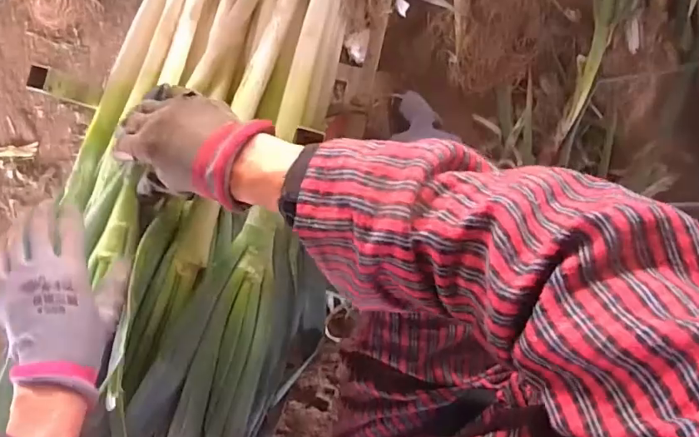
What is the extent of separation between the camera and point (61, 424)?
29.4 cm

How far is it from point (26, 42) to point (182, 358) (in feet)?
2.746

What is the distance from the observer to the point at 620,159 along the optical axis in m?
0.796

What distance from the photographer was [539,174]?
290 millimetres

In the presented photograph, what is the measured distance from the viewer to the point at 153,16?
1.753 ft

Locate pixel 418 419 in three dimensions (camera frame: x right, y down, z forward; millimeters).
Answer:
(66, 179, 431)

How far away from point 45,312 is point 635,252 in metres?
0.375

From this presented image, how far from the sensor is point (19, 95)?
0.876 metres

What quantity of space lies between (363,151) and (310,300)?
1.116 feet

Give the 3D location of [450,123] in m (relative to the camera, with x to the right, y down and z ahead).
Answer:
(0.172, -0.154, 0.842)

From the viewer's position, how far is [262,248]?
0.468 m

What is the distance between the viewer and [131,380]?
1.366 feet

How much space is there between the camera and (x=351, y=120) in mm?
650

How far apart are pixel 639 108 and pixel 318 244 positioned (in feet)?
2.242

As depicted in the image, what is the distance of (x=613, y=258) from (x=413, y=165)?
131mm

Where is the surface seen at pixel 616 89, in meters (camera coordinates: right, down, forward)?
(0.445, -0.191, 0.738)

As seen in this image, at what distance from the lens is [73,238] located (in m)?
0.360

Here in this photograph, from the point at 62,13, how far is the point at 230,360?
822mm
